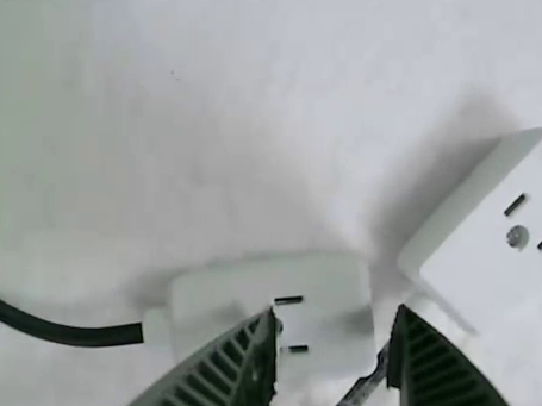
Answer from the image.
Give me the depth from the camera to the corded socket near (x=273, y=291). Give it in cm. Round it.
It's 12 cm away.
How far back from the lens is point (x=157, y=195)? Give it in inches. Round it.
Approximately 5 in.
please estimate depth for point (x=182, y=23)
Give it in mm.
It's roughly 135 mm from the lens.
